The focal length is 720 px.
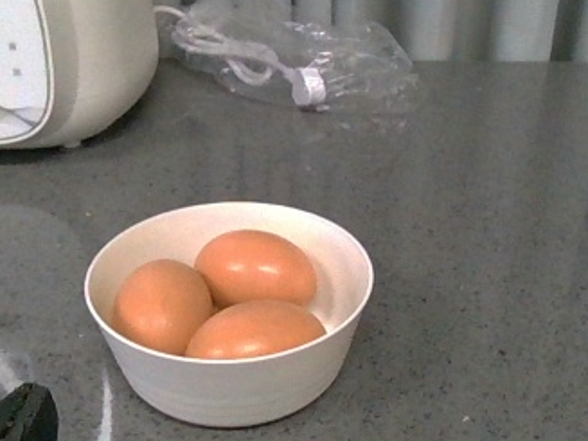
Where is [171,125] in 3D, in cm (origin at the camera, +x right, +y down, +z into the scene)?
(-9.6, -7.5, 56.3)

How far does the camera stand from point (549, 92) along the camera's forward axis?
63.6 centimetres

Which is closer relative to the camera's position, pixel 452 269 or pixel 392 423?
pixel 392 423

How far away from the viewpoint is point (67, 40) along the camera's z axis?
1.487 ft

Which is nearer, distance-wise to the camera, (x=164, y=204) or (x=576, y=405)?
(x=576, y=405)

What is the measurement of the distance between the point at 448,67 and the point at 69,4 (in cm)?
38.4

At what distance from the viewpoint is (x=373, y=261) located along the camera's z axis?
39.0cm

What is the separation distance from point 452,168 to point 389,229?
0.338 ft

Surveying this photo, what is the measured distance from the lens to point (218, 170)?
493mm

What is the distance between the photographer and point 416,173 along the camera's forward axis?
0.49 meters

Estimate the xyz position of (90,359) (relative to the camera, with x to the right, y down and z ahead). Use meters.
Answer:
(-0.091, 0.062, 0.316)

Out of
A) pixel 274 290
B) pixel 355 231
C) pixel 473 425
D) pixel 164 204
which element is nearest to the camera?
pixel 473 425

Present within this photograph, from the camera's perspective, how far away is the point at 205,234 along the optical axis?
33.7cm

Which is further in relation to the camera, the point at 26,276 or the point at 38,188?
the point at 38,188

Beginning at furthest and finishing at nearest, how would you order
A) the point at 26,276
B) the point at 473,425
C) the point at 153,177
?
the point at 153,177 → the point at 26,276 → the point at 473,425

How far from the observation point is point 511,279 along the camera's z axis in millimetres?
374

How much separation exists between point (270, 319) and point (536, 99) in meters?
0.44

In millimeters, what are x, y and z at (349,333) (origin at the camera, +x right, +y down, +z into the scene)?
(21, 44, 275)

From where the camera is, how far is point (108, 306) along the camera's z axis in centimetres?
28.9

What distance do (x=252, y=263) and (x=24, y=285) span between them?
0.13m

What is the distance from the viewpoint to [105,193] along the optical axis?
46.1cm

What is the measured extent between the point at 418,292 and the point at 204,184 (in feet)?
0.57

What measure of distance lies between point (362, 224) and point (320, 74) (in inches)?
8.03
